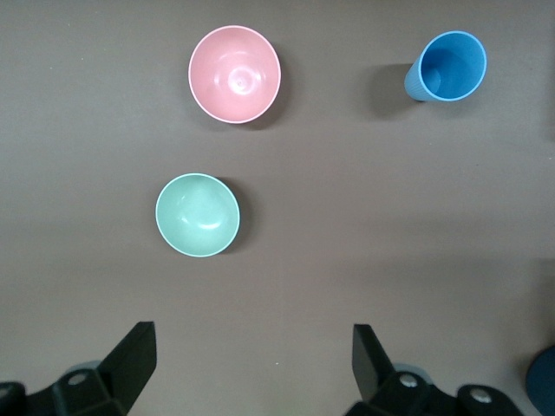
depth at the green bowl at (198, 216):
23.0 inches
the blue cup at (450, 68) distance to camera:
19.0 inches
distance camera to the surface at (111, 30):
21.3 inches
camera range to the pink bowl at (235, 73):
20.6 inches
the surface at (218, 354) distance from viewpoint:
24.8 inches
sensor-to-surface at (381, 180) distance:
21.7 inches
